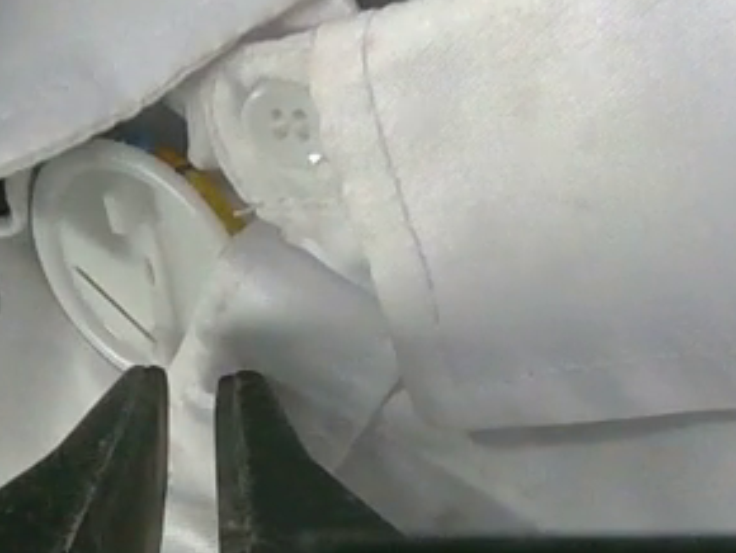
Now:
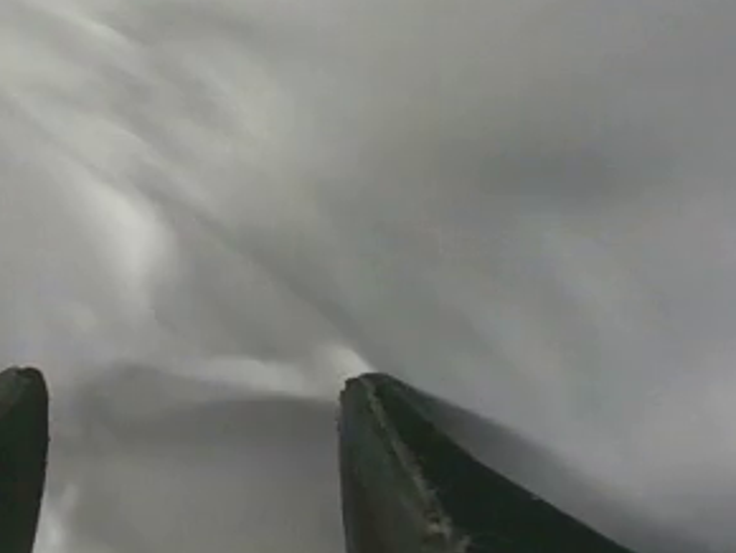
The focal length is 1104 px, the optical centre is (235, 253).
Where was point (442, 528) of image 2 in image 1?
on the gripper
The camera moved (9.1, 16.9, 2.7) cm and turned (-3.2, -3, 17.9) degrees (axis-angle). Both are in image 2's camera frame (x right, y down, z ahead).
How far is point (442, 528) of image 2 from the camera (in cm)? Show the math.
Match in image 1: it moves with the camera, so can't triangulate
Depth by eye ≈ 8.8 cm
